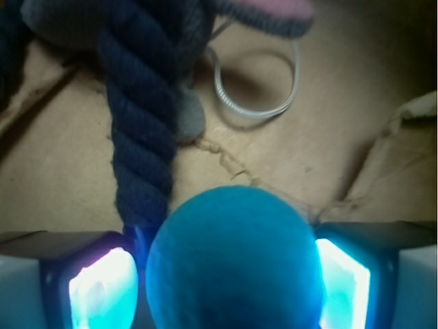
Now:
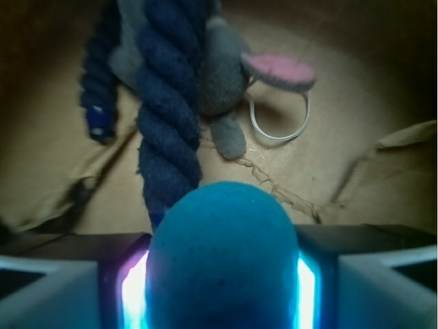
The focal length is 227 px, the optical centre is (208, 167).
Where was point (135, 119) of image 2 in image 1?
[48, 82]
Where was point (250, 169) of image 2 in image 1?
[218, 156]
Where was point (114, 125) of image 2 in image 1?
[13, 89]
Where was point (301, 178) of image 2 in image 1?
[291, 169]
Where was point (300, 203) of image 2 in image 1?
[291, 205]
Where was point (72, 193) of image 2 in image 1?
out of view
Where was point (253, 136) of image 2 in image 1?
[221, 109]
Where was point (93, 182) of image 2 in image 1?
out of view
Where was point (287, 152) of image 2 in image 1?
[270, 132]
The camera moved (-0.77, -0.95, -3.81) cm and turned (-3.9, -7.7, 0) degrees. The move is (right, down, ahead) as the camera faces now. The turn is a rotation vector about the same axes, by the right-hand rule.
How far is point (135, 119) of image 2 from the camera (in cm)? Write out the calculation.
Match in image 1: (48, 82)
Lens distortion: too large to triangulate
Depth: about 11.6 cm
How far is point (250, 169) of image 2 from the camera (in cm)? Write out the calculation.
Match in image 1: (218, 156)
Lens distortion: small
Without the rotation = (218, 156) rotated by (3.9, 7.7, 0) degrees = (249, 140)
Parallax in y = 140 - 169 = -29 px
Pixels from centre = 140 - 167 = -27 px
Depth = (focal length * move down - pixels from centre * move ahead) / parallax = (227 * (-0.95) - (-27) * (-3.81)) / (-29) = (-215.65 - 102.87) / (-29) = -318.52 / (-29) = 11.0 cm
